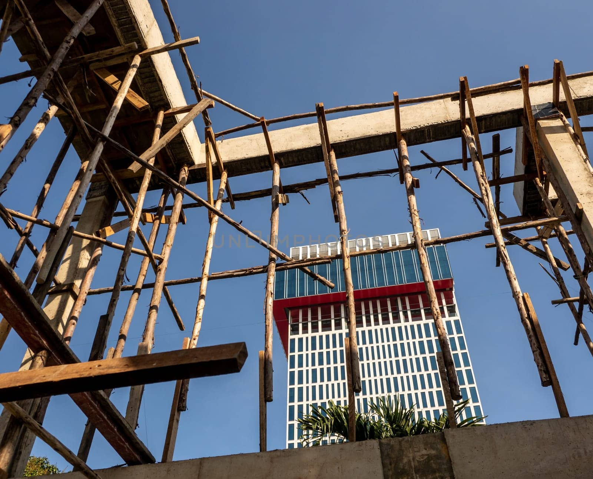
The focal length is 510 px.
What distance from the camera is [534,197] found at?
11.1m

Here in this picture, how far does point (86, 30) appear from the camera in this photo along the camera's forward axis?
7.78 meters

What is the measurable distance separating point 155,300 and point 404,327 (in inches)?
2747

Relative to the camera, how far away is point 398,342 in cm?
7262

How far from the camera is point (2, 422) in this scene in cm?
612

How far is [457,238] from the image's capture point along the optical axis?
29.6 feet

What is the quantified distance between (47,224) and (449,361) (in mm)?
5464

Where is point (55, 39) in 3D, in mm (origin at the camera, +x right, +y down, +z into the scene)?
(-4076, -3372, 8609)

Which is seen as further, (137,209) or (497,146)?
(497,146)

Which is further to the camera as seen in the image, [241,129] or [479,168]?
[241,129]

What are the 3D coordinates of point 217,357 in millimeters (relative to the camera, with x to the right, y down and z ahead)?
(-478, 714, 3080)

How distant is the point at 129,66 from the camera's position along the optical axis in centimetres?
858

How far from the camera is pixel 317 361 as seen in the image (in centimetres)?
7381

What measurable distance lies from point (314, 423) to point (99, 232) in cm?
640

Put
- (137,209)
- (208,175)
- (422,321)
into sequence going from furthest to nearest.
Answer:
1. (422,321)
2. (208,175)
3. (137,209)

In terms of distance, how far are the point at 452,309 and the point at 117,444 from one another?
2989 inches

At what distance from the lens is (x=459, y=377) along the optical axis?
221 ft

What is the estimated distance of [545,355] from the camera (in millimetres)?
5500

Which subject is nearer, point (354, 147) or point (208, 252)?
point (208, 252)

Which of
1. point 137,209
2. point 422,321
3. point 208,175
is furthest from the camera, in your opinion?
point 422,321

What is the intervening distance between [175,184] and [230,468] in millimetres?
3717

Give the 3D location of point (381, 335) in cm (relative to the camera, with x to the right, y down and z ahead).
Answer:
(1234, 1398, 7400)

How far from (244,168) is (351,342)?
539 centimetres
